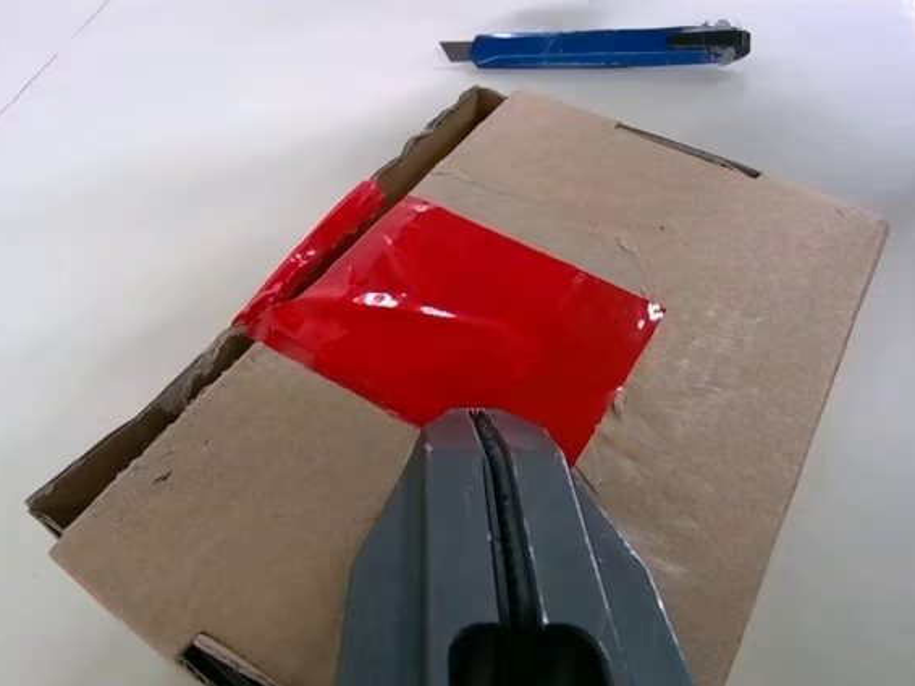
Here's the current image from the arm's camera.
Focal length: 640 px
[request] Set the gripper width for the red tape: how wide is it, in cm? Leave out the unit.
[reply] 5.8
